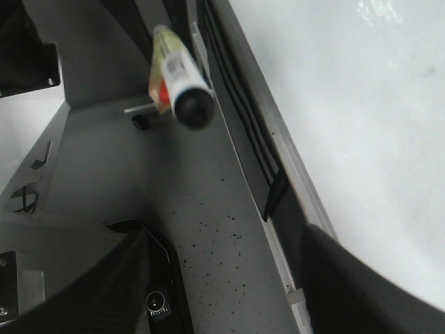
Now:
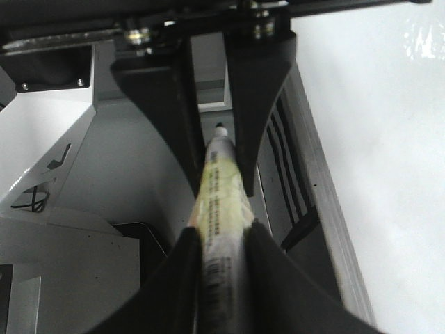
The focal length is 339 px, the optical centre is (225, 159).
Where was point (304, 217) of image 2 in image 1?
[277, 176]
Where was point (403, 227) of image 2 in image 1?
[346, 150]
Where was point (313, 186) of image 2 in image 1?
[272, 135]
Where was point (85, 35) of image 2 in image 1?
moved
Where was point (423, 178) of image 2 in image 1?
[355, 106]
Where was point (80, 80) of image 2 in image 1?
[50, 79]
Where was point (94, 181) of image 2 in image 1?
[80, 188]
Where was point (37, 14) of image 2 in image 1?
moved
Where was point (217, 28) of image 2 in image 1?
moved
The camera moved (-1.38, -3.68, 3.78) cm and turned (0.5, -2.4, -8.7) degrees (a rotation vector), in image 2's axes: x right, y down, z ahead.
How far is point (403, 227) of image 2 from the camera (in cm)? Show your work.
Same point in image 1: (346, 150)
Lens distortion: small
Without the rotation = (346, 150) rotated by (-0.5, 2.4, 8.7) degrees = (362, 173)
Disparity in y = 173 - 227 = -54 px
Pixels from centre = 173 - 159 = 14 px
Depth = (focal length × move down - pixels from centre × move ahead) / disparity = (339 × (-3.68) - 14 × 3.78) / (-54) = (-1247.52 - 52.92) / (-54) = -1300.44 / (-54) = 24.1 cm
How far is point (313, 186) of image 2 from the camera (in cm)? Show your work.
Same point in image 1: (272, 135)
Lens distortion: small
Without the rotation = (272, 135) rotated by (-0.5, 2.4, 8.7) degrees = (289, 146)
Disparity in y = 146 - 186 = -40 px
Pixels from centre = 146 - 159 = -13 px
Depth = (focal length × move down - pixels from centre × move ahead) / disparity = (339 × (-3.68) - (-13) × 3.78) / (-40) = (-1247.52 - (-49.14)) / (-40) = -1198.38 / (-40) = 30.0 cm
